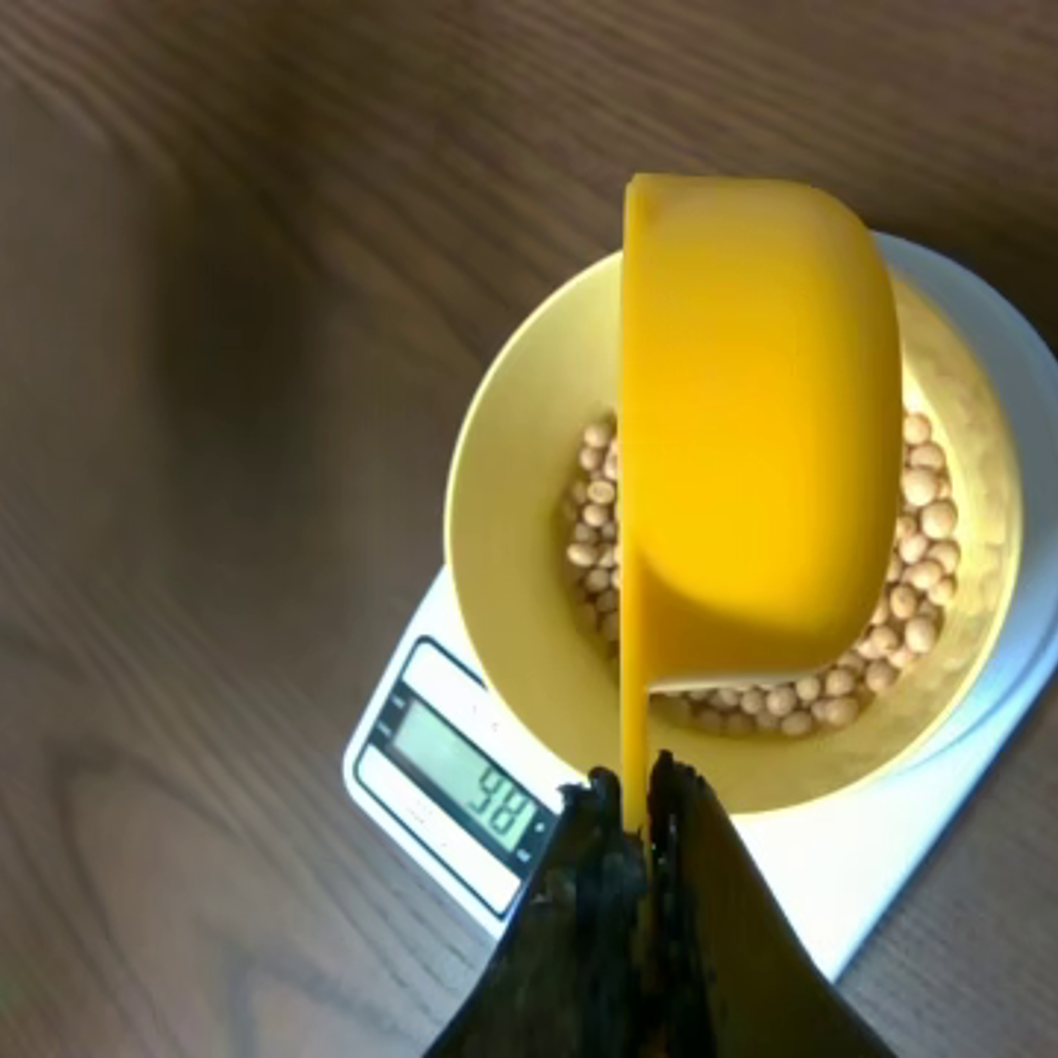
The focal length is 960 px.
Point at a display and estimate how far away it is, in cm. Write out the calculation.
Location: (477, 783)
Endpoints: (404, 722), (525, 829)
Apparent size = sqrt((525 - 404)**2 + (829 - 722)**2) = 162 px
True size ~ 5.0 cm
Distance = focal length * true size / apparent size = 960 * 5.0 / 162 = 29.6 cm
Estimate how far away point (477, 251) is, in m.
0.320
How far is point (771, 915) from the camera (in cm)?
6.9
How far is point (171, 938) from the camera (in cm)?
34.0
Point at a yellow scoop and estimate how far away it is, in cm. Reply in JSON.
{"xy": [762, 380], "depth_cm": 9.8}
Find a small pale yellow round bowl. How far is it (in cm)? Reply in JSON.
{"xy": [548, 392], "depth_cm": 22.3}
